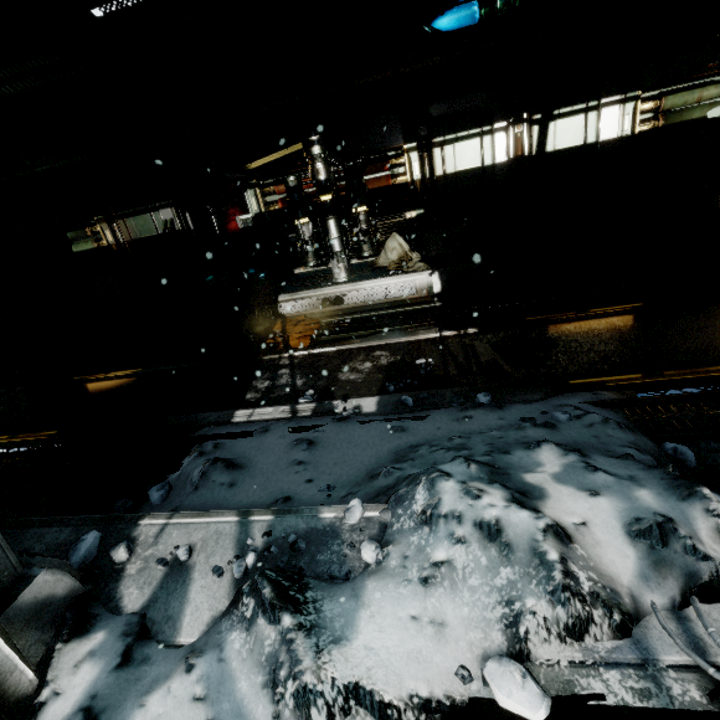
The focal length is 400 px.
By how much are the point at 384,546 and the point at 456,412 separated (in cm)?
186

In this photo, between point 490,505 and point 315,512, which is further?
point 315,512

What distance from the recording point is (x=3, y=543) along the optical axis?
5.41 ft

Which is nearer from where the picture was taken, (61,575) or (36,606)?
(36,606)

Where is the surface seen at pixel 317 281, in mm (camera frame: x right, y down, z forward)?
(-860, -1566, 7940)

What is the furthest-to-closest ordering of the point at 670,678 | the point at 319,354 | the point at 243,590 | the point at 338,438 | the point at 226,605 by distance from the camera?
the point at 319,354
the point at 338,438
the point at 226,605
the point at 243,590
the point at 670,678

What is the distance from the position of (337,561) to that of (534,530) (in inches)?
36.7

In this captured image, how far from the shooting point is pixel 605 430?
9.22 ft

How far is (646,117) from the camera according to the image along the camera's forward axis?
731 cm

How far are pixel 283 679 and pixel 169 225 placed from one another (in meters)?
9.41

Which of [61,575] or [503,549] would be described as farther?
[61,575]

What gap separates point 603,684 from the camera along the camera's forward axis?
4.27 feet

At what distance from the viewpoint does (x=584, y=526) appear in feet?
5.52

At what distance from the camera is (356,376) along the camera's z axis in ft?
15.6

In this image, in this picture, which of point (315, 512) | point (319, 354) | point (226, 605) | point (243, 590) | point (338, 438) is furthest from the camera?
point (319, 354)

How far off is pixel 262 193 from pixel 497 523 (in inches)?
338

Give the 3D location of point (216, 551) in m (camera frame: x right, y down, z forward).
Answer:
(-0.78, 1.04, 2.12)

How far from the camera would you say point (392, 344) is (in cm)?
543

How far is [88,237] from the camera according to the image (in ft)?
31.7

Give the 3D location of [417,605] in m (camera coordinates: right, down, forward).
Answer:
(0.23, 0.98, 1.57)

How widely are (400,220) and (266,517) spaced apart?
748cm

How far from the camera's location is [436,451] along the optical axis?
2830mm

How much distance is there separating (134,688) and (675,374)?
4.30 meters
